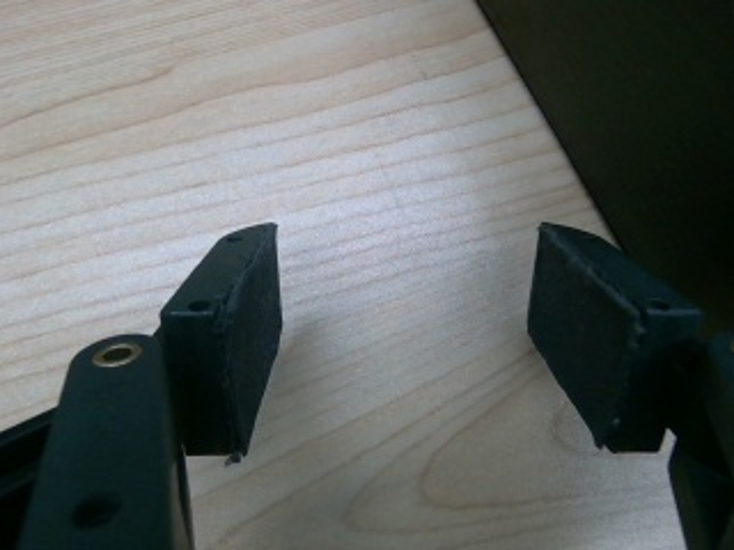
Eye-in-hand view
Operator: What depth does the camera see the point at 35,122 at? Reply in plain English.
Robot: Looks like 0.138 m.
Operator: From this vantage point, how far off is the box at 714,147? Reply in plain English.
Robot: It's roughly 0.084 m from the lens.
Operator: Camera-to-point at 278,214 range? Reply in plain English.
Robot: The point at 278,214 sits about 0.125 m away.
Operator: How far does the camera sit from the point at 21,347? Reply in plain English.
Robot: Around 0.112 m.
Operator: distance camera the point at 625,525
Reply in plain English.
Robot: That's 0.096 m.
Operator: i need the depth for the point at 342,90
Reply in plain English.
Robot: The depth is 0.141 m.
